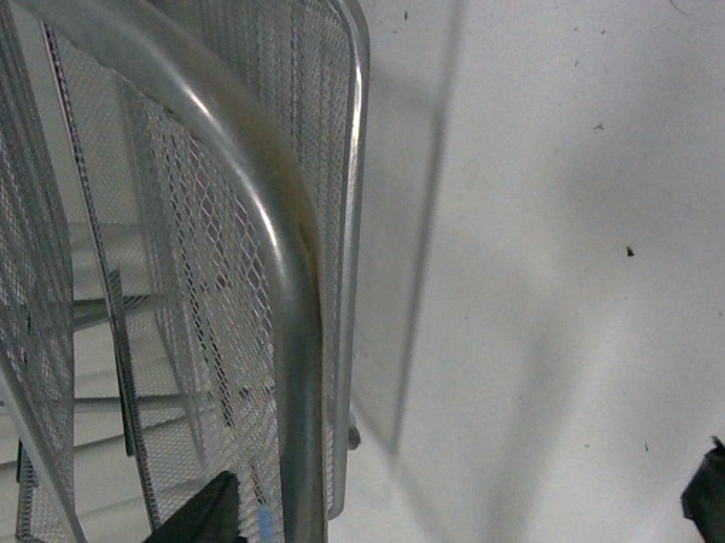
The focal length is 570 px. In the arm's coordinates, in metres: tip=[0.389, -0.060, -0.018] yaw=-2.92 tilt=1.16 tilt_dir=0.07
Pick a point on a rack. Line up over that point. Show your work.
Rack: pixel (283, 326)
Where the gripper would land: (441, 473)
Offset right in the image ≈ 0.002 m
Offset up in the image ≈ 0.032 m
Image right, in the arm's axes = (cos(yaw), sin(yaw)) = (cos(-2.92), sin(-2.92)) = (-0.976, -0.220)
Image up, in the arm's axes = (-sin(yaw), cos(yaw)) = (0.220, -0.976)
Move = offset right × image right + offset up × image up = 0.002 × (-0.976, -0.220) + 0.032 × (0.220, -0.976) = (0.005, -0.032) m
New position = tip + move = (0.389, -0.060) + (0.005, -0.032) = (0.394, -0.092) m
Distance to move = √(0.005² + (-0.032)²) = 0.032 m
Lined up before moving (within 0.02 m)? 0.032 ≥ 0.02, so no
